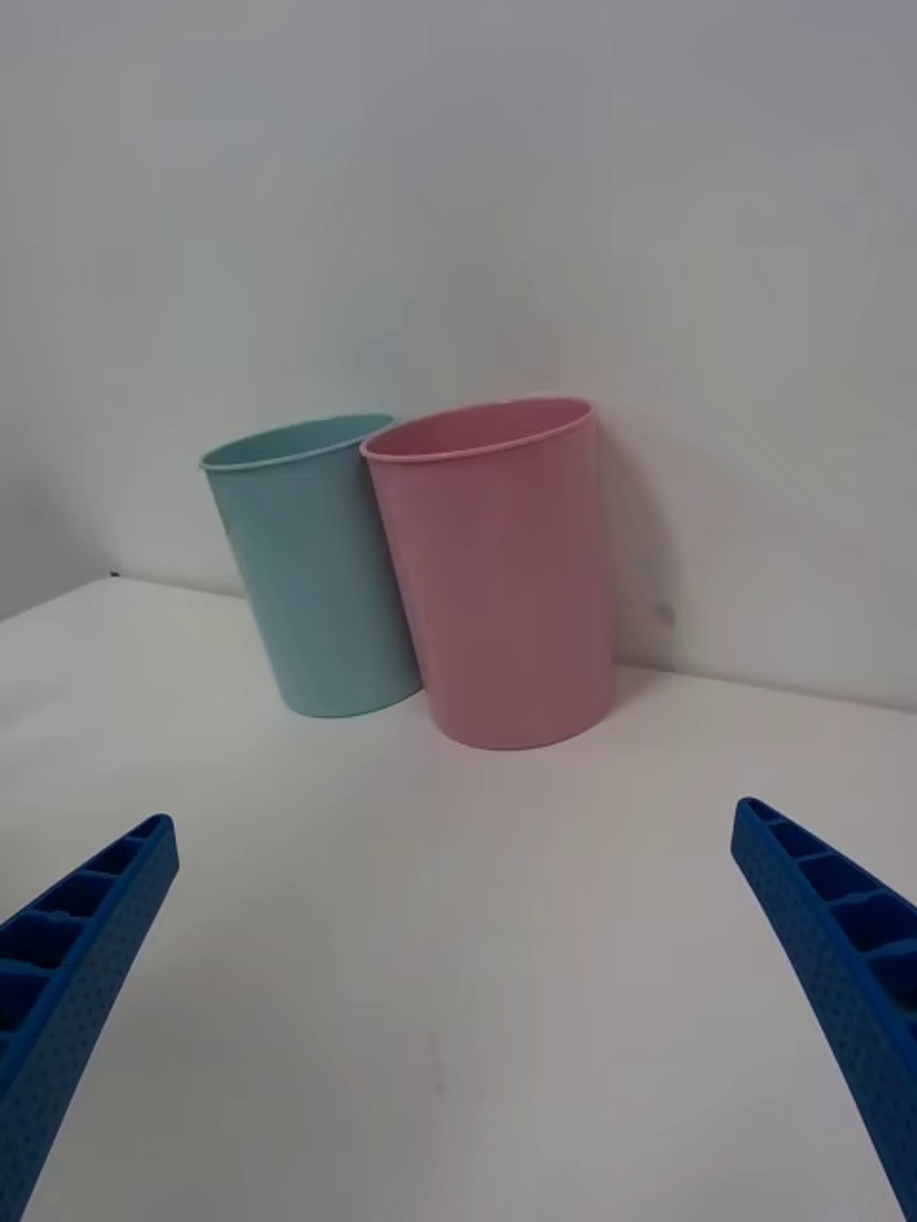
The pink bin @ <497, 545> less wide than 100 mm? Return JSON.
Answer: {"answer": false}
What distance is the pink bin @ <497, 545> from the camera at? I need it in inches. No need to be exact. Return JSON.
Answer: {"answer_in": 19}
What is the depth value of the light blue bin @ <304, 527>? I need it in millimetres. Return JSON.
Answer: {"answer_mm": 556}
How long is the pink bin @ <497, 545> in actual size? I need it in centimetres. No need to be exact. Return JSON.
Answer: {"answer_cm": 27}
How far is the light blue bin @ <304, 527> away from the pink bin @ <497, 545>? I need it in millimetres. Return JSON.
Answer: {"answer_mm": 161}
